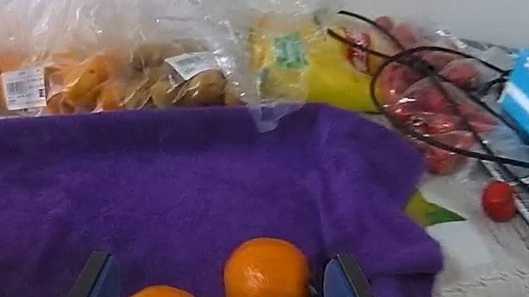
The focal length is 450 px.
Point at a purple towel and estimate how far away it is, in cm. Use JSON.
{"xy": [163, 190], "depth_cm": 29.5}
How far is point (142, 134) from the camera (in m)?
0.321
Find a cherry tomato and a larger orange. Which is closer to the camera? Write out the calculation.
Cherry tomato: at (497, 200), depth ≈ 25.1 cm
Larger orange: at (268, 272), depth ≈ 19.1 cm
Depths: 19.1 < 25.1
Closer: larger orange
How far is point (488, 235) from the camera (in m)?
0.243
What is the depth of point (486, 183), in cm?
27.5
